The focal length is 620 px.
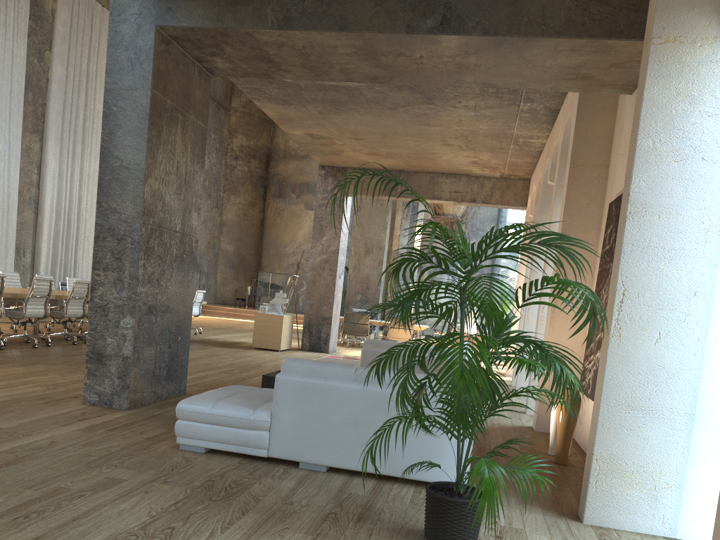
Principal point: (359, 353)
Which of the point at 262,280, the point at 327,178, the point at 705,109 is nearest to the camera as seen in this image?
the point at 705,109

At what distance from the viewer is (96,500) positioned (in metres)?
3.19

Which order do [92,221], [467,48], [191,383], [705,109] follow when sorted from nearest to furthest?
[705,109]
[467,48]
[191,383]
[92,221]

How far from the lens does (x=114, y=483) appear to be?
11.4 feet

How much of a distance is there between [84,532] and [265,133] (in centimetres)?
2771

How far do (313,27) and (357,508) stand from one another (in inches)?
149

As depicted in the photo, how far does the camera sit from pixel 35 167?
626 inches

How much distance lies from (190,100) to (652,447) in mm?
4984

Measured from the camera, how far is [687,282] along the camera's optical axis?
3.47 metres

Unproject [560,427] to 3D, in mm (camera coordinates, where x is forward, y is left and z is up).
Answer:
(5086, -1652, -612)

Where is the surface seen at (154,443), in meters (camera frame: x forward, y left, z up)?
(4.43, 1.48, -0.64)

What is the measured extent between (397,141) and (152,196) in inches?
230

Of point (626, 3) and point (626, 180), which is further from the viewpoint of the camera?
point (626, 3)

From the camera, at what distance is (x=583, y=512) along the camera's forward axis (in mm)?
3677

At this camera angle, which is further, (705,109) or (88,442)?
(88,442)

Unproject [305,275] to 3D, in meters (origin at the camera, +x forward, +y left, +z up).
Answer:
(26.75, 2.36, 3.39)

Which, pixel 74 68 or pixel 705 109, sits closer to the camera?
pixel 705 109

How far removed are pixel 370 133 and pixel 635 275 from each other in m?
7.24

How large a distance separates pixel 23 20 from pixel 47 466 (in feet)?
50.1

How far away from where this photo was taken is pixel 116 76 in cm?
525

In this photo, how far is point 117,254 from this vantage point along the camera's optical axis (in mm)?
5349

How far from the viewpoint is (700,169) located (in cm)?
342

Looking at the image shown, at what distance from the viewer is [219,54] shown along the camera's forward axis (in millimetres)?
5633
